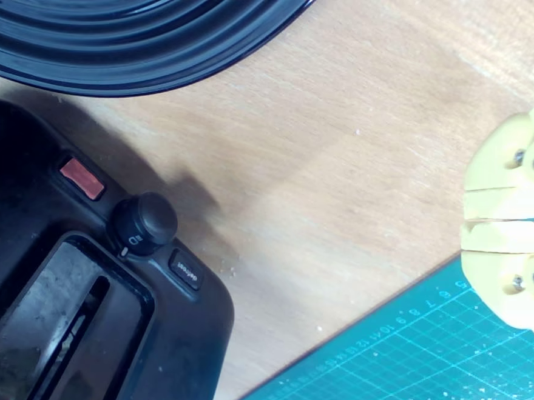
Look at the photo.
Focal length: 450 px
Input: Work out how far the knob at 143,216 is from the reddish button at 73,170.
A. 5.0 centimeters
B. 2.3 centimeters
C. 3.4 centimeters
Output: A. 5.0 centimeters
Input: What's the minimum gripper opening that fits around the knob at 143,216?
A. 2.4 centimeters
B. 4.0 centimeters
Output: B. 4.0 centimeters
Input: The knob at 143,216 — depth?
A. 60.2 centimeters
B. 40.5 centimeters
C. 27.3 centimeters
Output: C. 27.3 centimeters
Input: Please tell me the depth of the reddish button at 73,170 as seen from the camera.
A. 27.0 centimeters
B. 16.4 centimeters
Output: A. 27.0 centimeters
